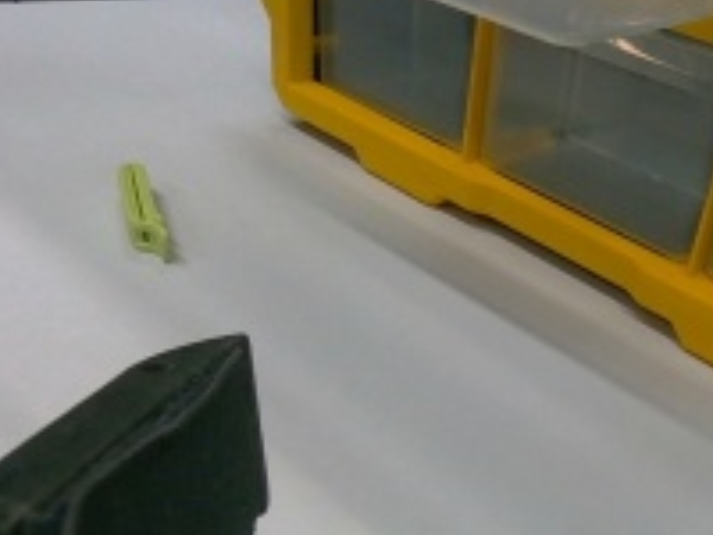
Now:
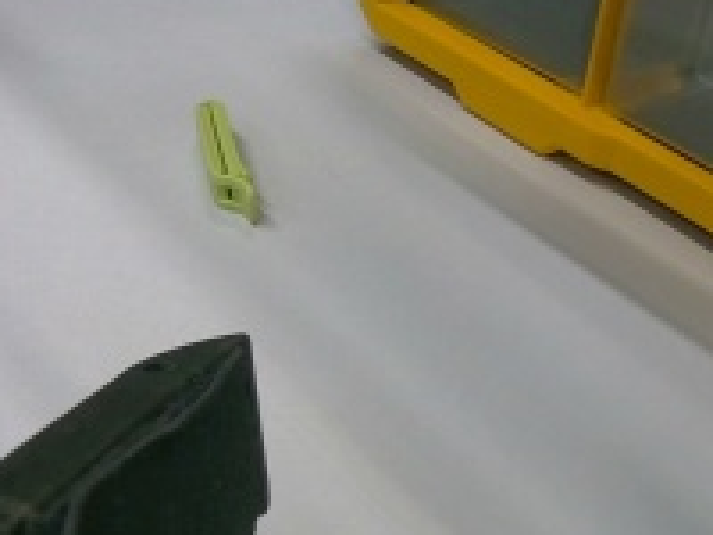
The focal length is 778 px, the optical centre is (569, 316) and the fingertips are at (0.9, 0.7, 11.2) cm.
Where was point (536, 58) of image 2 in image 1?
[430, 126]
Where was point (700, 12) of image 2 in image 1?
[565, 84]
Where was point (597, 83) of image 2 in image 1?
[473, 142]
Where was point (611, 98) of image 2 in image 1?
[487, 153]
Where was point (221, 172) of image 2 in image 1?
[139, 219]
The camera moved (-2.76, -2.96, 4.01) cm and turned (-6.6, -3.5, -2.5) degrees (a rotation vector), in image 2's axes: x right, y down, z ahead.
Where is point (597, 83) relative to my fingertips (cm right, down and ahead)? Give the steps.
In image 1: (473, 142)
Lens distortion: small
Without the rotation = (473, 142) rotated by (6.6, 3.5, 2.5) degrees = (528, 43)
Disparity in x = 528 - 597 = -69 px
Pixels from centre = 528 - 569 = -41 px
Depth = (focal length * move right - pixels from centre * move ahead) / disparity = (778 * (-2.76) - (-41) * 4.01) / (-69) = (-2147.28 - (-164.41)) / (-69) = -1982.87 / (-69) = 28.7 cm
Right of the camera = (x - centre x) * depth / focal length = (597 - 569) * 28.7 / 778 = 1.0 cm
Down from the camera = (y - centre y) * depth / focal length = (83 - 316) * 28.7 / 778 = -8.6 cm
Offset = (right, down, depth) - fingertips = (1.0, -8.6, 28.7) - (0.9, 0.7, 11.2) = (0.1, -9.3, 17.5) cm
If I closed now, would that point be between the fingertips? no
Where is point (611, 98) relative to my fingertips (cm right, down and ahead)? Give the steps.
In image 1: (487, 153)
Lens distortion: small
Without the rotation = (487, 153) rotated by (6.6, 3.5, 2.5) degrees = (542, 55)
Disparity in x = 542 - 611 = -69 px
Pixels from centre = 542 - 569 = -27 px
Depth = (focal length * move right - pixels from centre * move ahead) / disparity = (778 * (-2.76) - (-27) * 4.01) / (-69) = (-2147.28 - (-108.27)) / (-69) = -2039.01 / (-69) = 29.6 cm
Right of the camera = (x - centre x) * depth / focal length = (611 - 569) * 29.6 / 778 = 1.6 cm
Down from the camera = (y - centre y) * depth / focal length = (98 - 316) * 29.6 / 778 = -8.3 cm
Offset = (right, down, depth) - fingertips = (1.6, -8.3, 29.6) - (0.9, 0.7, 11.2) = (0.7, -9.0, 18.4) cm
If I closed now, would that point be between the fingertips? no
